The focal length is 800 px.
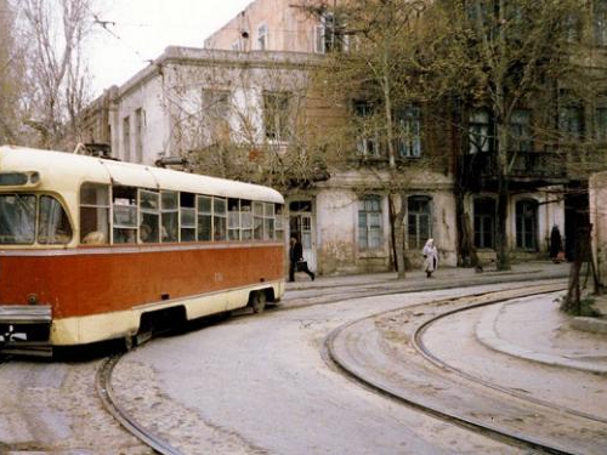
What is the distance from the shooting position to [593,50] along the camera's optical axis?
15.0m

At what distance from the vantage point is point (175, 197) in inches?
527

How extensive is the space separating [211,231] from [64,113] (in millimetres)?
16606

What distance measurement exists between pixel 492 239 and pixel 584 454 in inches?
1178

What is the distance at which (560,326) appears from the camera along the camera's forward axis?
1378 cm

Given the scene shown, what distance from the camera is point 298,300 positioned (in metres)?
20.7

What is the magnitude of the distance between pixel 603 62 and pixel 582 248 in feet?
11.3

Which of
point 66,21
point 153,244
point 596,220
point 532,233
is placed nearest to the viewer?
point 153,244

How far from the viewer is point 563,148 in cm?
1205

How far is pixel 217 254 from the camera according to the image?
1505cm

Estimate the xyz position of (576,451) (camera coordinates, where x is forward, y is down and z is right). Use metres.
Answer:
(6.40, 1.76, 2.13)

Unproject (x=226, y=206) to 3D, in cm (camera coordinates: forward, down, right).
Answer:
(1562, -40, -151)

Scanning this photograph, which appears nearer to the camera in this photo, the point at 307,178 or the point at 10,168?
the point at 10,168

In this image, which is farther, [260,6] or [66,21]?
[260,6]

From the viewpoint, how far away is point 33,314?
33.7 ft

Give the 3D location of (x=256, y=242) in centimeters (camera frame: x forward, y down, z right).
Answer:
(1724, 31, -101)

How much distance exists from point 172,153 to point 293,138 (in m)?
4.47

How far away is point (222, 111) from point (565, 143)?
18992 mm

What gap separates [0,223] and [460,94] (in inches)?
918

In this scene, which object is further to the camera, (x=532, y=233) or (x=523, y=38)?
(x=532, y=233)

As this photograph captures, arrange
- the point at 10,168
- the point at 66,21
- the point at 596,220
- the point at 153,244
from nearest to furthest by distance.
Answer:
the point at 10,168
the point at 153,244
the point at 596,220
the point at 66,21

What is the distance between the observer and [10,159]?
10494 mm

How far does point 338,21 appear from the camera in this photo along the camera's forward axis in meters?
30.9
